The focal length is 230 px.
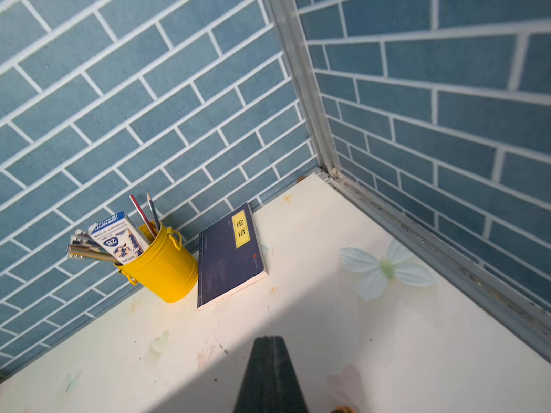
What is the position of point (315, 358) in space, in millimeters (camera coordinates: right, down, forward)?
(46, 167, 271)

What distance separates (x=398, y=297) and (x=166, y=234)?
35.9cm

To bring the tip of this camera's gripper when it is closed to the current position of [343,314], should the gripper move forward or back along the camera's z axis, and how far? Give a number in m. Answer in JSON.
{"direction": "forward", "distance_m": 0.199}

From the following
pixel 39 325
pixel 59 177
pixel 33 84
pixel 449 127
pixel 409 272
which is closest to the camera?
pixel 449 127

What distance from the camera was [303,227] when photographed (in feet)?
1.375

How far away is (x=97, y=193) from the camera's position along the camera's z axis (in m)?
0.411

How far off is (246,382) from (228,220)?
17.48 inches

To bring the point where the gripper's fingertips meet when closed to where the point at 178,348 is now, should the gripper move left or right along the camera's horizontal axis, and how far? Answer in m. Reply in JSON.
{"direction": "left", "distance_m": 0.150}

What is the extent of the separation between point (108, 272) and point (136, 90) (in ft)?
1.197

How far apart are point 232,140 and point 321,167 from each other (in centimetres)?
21.9

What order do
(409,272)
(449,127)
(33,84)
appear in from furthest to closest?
(33,84), (409,272), (449,127)

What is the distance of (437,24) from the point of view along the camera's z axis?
20.4 centimetres

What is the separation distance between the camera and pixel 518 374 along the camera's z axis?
206 millimetres

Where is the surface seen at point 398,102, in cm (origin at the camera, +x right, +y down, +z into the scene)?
(14.5, -11.5, 28.8)

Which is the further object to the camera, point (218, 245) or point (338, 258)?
point (218, 245)

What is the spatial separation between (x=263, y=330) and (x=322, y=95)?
390 millimetres

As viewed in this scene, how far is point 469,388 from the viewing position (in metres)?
0.211

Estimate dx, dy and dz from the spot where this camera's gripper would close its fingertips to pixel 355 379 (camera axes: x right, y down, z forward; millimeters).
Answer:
(88, 117, 150)

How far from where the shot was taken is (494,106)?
198mm

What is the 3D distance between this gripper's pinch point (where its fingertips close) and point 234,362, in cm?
25.8

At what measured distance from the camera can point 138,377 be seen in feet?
1.134

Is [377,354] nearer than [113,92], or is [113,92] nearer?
[377,354]

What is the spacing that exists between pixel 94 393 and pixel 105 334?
108 millimetres

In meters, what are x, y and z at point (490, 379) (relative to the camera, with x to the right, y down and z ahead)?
(0.188, 0.141, 0.210)

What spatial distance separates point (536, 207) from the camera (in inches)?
8.27

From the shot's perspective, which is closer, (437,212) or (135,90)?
(437,212)

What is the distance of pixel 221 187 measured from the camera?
0.492 m
